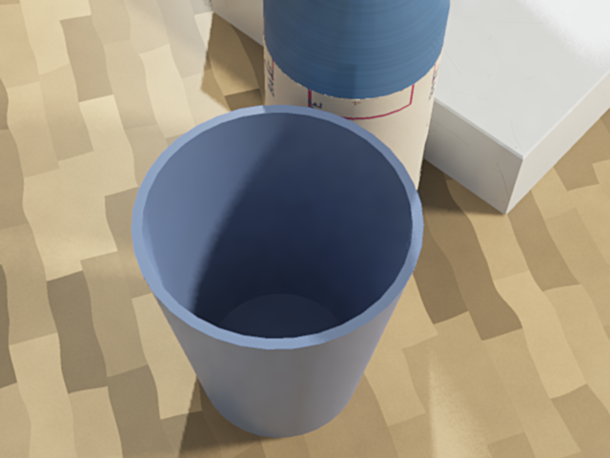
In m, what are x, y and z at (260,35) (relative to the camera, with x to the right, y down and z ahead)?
(-0.019, -0.085, 0.445)

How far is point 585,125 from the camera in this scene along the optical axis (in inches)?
16.45

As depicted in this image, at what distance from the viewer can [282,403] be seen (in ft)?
1.02

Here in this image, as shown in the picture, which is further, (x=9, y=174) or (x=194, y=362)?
(x=9, y=174)

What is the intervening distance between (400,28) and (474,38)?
0.12 metres

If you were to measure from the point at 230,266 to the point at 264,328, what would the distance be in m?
0.03

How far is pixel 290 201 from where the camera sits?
0.34 m

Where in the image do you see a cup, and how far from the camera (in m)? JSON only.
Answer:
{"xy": [277, 259], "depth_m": 0.362}

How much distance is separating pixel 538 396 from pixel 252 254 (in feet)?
0.37

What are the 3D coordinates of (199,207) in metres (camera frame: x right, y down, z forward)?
(-0.034, -0.007, 0.325)

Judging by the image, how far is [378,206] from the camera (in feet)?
1.03

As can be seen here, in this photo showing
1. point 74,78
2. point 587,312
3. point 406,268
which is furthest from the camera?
point 74,78

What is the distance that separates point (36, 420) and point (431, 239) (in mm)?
161

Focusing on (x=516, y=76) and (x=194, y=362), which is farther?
(x=516, y=76)

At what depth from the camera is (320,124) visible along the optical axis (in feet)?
1.02

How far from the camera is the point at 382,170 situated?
30.4 cm

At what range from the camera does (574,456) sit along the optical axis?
1.146 ft

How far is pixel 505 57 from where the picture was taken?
0.40m
